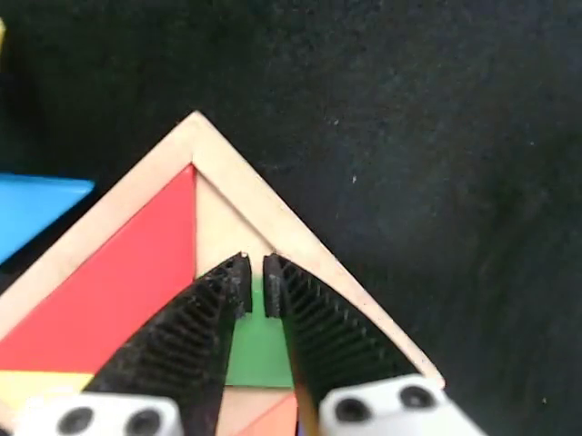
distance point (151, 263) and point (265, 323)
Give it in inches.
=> 1.6 inches
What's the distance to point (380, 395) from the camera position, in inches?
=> 3.0 inches
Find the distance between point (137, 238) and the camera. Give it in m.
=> 0.127 meters
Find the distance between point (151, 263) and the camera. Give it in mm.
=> 129 millimeters
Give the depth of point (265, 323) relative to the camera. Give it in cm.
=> 13.4 centimeters
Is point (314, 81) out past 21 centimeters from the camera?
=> No
